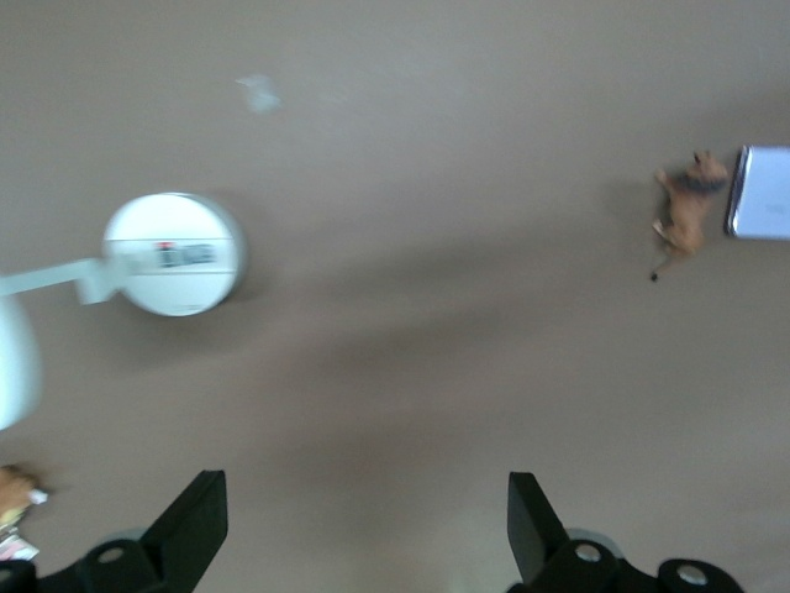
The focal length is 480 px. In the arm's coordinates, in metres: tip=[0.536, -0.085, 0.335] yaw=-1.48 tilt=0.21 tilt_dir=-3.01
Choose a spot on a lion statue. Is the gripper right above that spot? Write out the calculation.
Lion statue: at (685, 214)
Spot straight below the gripper: (385, 265)
Error right in the image ≈ 0.281 m
Error up in the image ≈ 0.053 m
Image right, in the arm's axes = (cos(yaw), sin(yaw)) = (cos(-1.48), sin(-1.48)) = (0.091, -0.996)
Image up, in the arm's axes = (-sin(yaw), cos(yaw)) = (0.996, 0.091)
Move = error right · image right + error up · image up = 0.281 · (0.091, -0.996) + 0.053 · (0.996, 0.091) = (0.078, -0.275) m
Goal = tip + move = (0.536, -0.085) + (0.078, -0.275) = (0.614, -0.360) m
Distance to move = √(0.078² + (-0.275)²) = 0.286 m
Lined up (within 0.02 m)? 0.286 ≥ 0.02, so no
